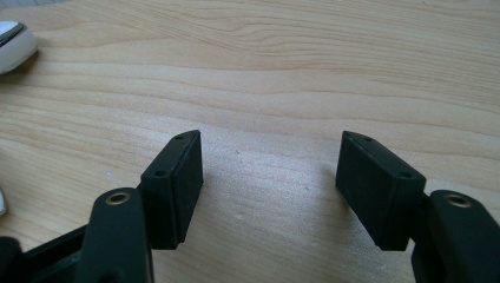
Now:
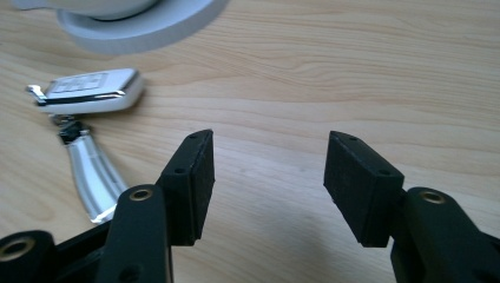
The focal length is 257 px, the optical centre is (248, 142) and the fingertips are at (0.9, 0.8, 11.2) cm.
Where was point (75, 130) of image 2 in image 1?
out of view
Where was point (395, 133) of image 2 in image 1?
[348, 107]
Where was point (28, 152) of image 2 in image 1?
out of view
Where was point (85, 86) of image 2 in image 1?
out of view
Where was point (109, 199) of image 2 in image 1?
out of view
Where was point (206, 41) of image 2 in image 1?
out of view
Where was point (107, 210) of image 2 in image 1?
out of view
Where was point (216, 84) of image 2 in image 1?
[137, 47]
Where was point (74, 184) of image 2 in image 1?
out of view
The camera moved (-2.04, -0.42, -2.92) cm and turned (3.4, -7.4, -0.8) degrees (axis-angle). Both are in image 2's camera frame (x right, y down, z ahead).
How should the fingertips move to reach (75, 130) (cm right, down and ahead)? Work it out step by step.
Match in image 1: out of view, so can't triangulate
Depth by eye: about 16.3 cm
Right of the camera: about -11.2 cm
Down from the camera: about -0.8 cm
From the fingertips = (right, down, depth) - fingertips = (-11.2, -0.8, 16.3) - (0.9, 0.8, 11.2) = (-12.1, -1.6, 5.1) cm
Would the fingertips close on that exact spot? no
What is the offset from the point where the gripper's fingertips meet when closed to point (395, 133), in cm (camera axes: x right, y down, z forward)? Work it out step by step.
Match in image 1: (348, 107)
Lens distortion: small
Corrected for the turn = (348, 107) rotated by (-3.4, 7.4, 0.8) degrees = (388, 122)
Shift in y = 122 - 133 = -11 px
Pixels from centre = 122 - 142 = -20 px
Depth = (focal length * move down - pixels from centre * move ahead) / shift = (257 * (-0.42) - (-20) * (-2.92)) / (-11) = (-107.94 - 58.4) / (-11) = -166.34 / (-11) = 15.1 cm
Right of the camera = (x - centre x) * depth / focal length = (395 - 248) * 15.1 / 257 = 8.6 cm
Down from the camera = (y - centre y) * depth / focal length = (133 - 142) * 15.1 / 257 = -0.5 cm
From the fingertips = (right, down, depth) - fingertips = (8.6, -0.5, 15.1) - (0.9, 0.8, 11.2) = (7.7, -1.3, 3.9) cm
Would the fingertips close on that exact spot? no
